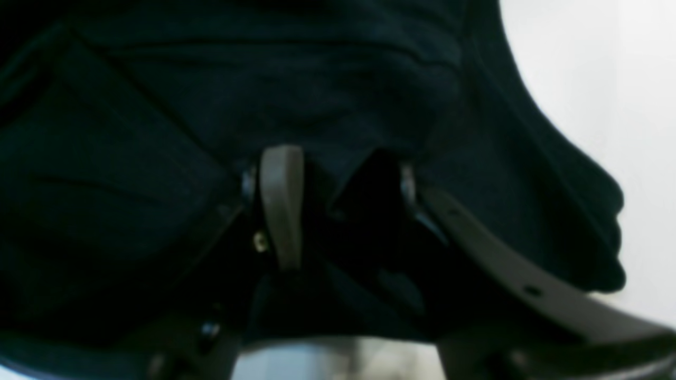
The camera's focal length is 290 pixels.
(1) Estimate the camera's range to point (587, 37). Roughly is fine.
Solution: Relative to the camera, point (587, 37) sits at a depth of 14 centimetres.
(2) Estimate the camera's range to point (668, 246). Roughly is fine.
Solution: Point (668, 246) lies at roughly 14 centimetres from the camera.
(3) How far off is point (647, 75) from whoever took this picture? Roughly is fine.
Solution: The z-distance from the camera to point (647, 75) is 14 centimetres.
